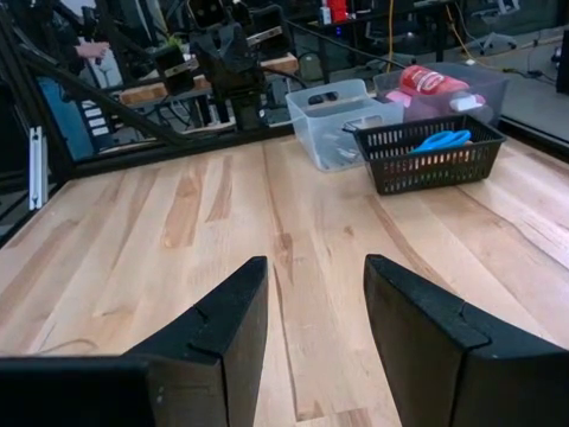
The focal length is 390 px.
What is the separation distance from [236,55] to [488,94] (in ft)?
1.148

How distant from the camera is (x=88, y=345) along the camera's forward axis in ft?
1.082

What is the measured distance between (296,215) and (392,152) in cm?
17.3

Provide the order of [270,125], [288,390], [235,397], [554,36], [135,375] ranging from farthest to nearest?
[554,36]
[270,125]
[288,390]
[235,397]
[135,375]

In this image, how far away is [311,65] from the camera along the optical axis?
4719 millimetres

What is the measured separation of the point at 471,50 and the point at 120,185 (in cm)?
529.8

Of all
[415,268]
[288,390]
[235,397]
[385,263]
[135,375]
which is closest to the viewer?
[135,375]

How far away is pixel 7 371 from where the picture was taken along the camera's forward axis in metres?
0.036

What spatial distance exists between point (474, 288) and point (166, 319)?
0.263 metres

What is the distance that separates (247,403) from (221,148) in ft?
2.256

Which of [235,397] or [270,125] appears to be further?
[270,125]

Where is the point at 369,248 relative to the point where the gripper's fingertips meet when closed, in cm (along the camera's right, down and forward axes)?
(7.2, 1.7, 27.1)

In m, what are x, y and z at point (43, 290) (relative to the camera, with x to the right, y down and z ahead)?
(-0.260, 0.082, 0.416)

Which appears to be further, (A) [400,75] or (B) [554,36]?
(B) [554,36]

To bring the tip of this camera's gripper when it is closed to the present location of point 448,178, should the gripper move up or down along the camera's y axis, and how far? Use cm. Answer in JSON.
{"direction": "up", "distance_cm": 5.9}

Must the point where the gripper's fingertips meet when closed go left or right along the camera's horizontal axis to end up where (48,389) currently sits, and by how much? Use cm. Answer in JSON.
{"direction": "left", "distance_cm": 3.4}

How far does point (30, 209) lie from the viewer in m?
0.635

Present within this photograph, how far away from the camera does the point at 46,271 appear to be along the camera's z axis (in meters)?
0.449

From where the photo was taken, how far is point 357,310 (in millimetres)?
312

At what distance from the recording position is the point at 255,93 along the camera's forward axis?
69.3cm

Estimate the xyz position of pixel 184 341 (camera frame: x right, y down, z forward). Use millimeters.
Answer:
(-16, 21, 63)

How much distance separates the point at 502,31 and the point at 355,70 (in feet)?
6.484

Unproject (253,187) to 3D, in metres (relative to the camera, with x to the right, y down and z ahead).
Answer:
(-0.045, -0.037, 0.554)

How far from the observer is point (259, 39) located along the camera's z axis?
0.536 meters

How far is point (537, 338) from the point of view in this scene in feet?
0.209

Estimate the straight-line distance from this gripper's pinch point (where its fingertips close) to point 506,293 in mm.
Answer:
255

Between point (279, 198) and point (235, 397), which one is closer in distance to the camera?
point (235, 397)
